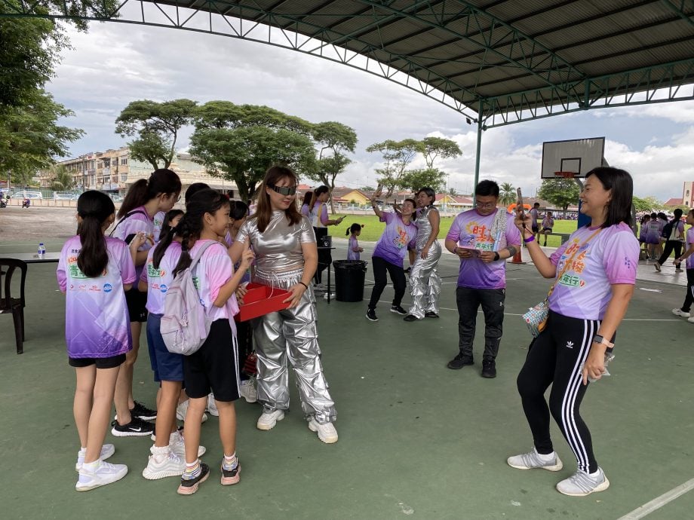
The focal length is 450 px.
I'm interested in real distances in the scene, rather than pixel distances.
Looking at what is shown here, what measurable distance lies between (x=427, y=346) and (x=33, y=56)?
40.3ft

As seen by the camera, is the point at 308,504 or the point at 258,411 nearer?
the point at 308,504

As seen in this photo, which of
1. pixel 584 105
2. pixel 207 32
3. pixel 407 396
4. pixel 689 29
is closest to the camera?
pixel 407 396

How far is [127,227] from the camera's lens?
2.75 meters

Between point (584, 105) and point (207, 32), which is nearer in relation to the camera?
point (207, 32)

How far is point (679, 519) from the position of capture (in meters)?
2.17

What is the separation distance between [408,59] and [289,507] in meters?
14.2

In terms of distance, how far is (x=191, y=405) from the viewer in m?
2.26

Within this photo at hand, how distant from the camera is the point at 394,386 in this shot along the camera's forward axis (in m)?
3.74

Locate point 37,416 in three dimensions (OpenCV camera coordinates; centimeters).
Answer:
(-215, 109, 309)

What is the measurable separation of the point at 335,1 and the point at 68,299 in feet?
36.8

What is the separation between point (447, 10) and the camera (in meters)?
11.2

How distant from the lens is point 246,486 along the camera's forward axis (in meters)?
2.35

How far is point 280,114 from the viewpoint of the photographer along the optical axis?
38594 millimetres

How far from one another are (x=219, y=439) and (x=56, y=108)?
96.3ft

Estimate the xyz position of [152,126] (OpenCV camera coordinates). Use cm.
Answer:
(-1685, -1151, 3847)

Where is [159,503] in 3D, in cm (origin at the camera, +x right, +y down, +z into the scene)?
(-93, 121, 221)

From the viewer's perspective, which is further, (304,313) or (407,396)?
(407,396)

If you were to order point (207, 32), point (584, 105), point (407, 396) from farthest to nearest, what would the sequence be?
point (584, 105), point (207, 32), point (407, 396)

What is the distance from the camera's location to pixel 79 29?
14.1 m

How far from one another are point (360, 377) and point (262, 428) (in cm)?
119

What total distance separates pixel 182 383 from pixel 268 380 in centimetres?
71

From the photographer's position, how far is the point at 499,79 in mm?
14789
